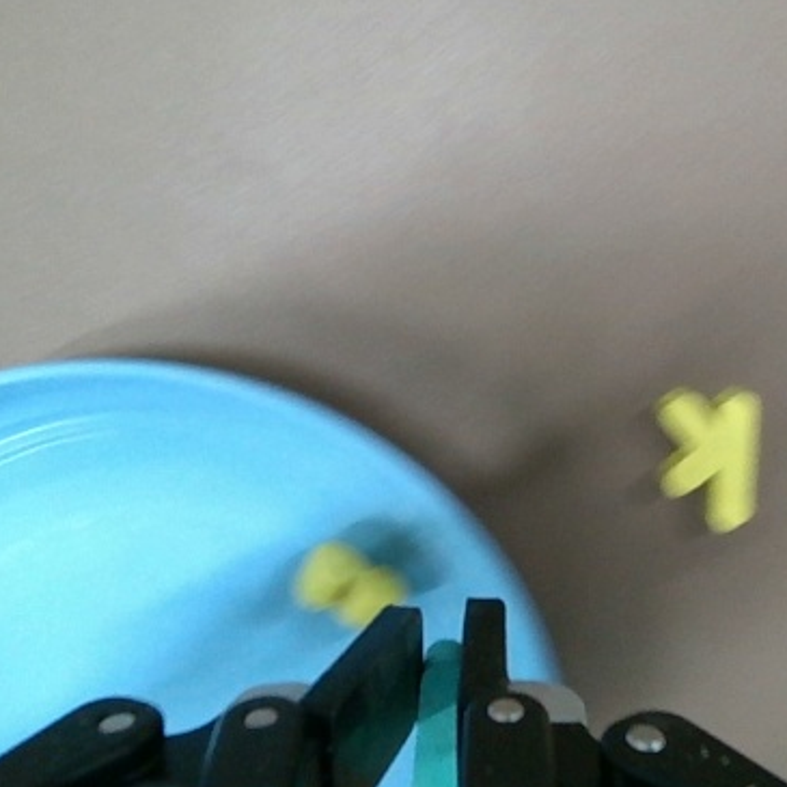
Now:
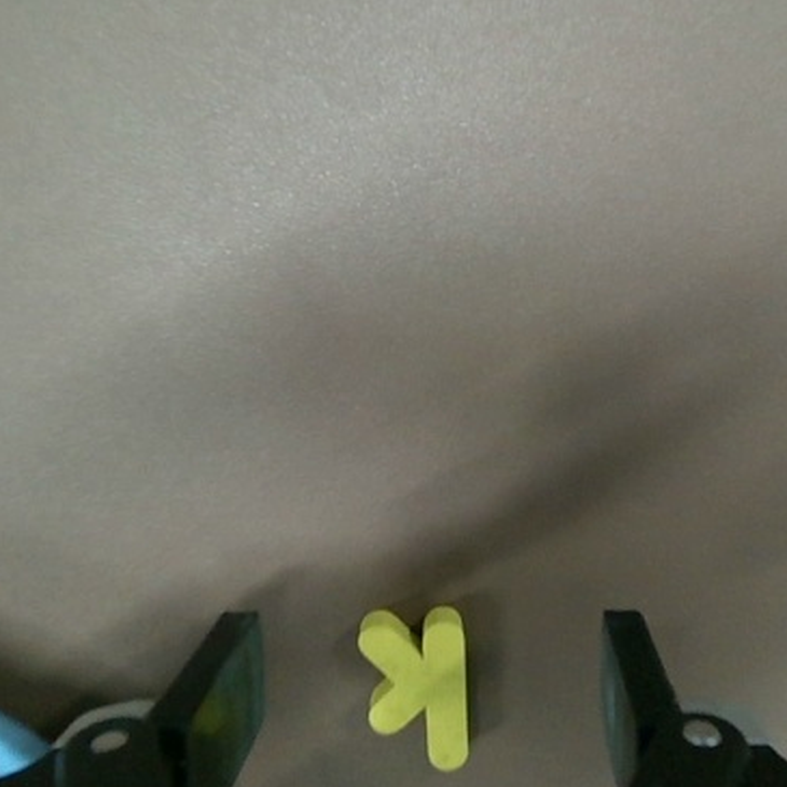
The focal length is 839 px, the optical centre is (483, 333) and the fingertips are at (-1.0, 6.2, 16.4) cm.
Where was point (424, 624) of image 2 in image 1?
[717, 401]
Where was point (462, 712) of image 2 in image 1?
[743, 481]
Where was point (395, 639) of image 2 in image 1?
[692, 412]
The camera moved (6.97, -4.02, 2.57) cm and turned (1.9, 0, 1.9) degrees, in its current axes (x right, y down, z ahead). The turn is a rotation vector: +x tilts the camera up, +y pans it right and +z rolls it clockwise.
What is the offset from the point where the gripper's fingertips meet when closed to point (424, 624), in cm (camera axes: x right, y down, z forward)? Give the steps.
In image 1: (717, 401)
Lens distortion: small
Corrected for the turn = (717, 401) rotated by (-1.9, 0, -1.9) degrees = (720, 421)
Disparity in x = 720 - 424 = 296 px
Pixels from centre = 720 - 483 = 237 px
Depth = (focal length * move right - pixels from centre * move ahead) / disparity = (839 * 6.97 - 237 * 2.57) / 296 = (5847.83 - 609.09) / 296 = 5238.74 / 296 = 17.7 cm
Right of the camera = (x - centre x) * depth / focal length = (424 - 483) * 17.7 / 839 = -1.2 cm
Down from the camera = (y - centre y) * depth / focal length = (624 - 333) * 17.7 / 839 = 6.1 cm
Offset = (right, down, depth) - fingertips = (-1.2, 6.1, 17.7) - (-1.0, 6.2, 16.4) = (-0.2, -0.1, 1.3) cm
Between the fingers? maybe
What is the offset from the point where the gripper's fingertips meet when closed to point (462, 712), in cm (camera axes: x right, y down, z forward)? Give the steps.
In image 1: (743, 481)
Lens distortion: small
Corrected for the turn = (743, 481) rotated by (-1.9, 0, -1.9) degrees = (750, 501)
Disparity in x = 750 - 462 = 288 px
Pixels from centre = 750 - 483 = 267 px
Depth = (focal length * move right - pixels from centre * move ahead) / disparity = (839 * 6.97 - 267 * 2.57) / 288 = (5847.83 - 686.19) / 288 = 5161.64 / 288 = 17.9 cm
Right of the camera = (x - centre x) * depth / focal length = (462 - 483) * 17.9 / 839 = -0.4 cm
Down from the camera = (y - centre y) * depth / focal length = (712 - 333) * 17.9 / 839 = 8.1 cm
Offset = (right, down, depth) - fingertips = (-0.4, 8.1, 17.9) - (-1.0, 6.2, 16.4) = (0.6, 1.9, 1.5) cm
Between the fingers? no
